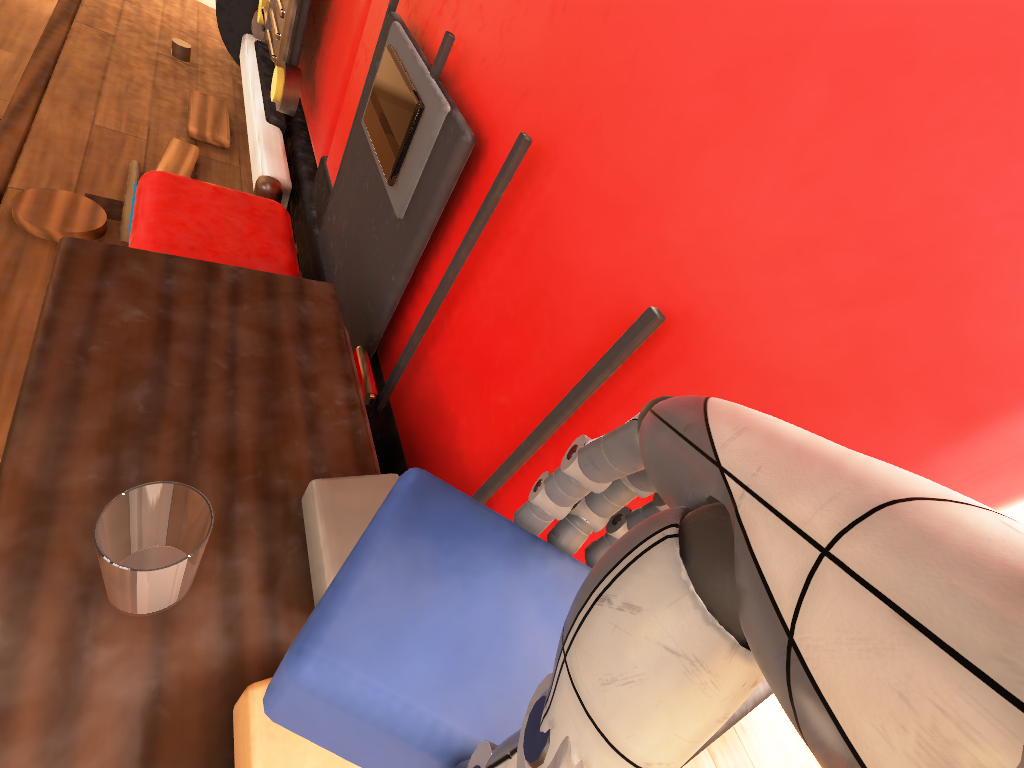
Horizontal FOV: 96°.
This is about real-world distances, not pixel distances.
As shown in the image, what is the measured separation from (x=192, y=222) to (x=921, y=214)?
4.176 ft

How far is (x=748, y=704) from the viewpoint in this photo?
3.554ft

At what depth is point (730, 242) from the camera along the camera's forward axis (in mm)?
407

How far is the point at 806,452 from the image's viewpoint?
0.076 metres

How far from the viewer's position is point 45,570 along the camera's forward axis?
0.396 metres

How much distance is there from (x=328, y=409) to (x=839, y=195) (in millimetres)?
615

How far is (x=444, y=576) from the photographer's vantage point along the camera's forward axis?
167 mm

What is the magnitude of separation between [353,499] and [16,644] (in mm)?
276

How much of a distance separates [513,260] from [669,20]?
0.315m

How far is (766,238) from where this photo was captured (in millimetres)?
382

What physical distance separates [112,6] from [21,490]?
2756 millimetres

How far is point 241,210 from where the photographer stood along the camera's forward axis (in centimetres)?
115.9

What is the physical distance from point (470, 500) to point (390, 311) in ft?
2.575

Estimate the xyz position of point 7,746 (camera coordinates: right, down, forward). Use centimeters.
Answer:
(-36.1, 26.0, 32.8)

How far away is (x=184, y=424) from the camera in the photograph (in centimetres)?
53.4

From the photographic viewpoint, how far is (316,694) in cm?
13.1

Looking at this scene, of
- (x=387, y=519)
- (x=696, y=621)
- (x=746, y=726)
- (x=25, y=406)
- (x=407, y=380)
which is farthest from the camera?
(x=746, y=726)

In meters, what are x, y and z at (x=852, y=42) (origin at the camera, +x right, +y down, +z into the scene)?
(0.253, -0.254, 0.341)

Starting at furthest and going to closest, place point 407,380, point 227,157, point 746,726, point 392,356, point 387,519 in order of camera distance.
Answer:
point 227,157, point 746,726, point 392,356, point 407,380, point 387,519

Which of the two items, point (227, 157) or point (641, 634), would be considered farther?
point (227, 157)

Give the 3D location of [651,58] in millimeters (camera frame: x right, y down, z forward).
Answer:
(147, -344, 485)

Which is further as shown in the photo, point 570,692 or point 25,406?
point 25,406

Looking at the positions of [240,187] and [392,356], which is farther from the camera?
[240,187]
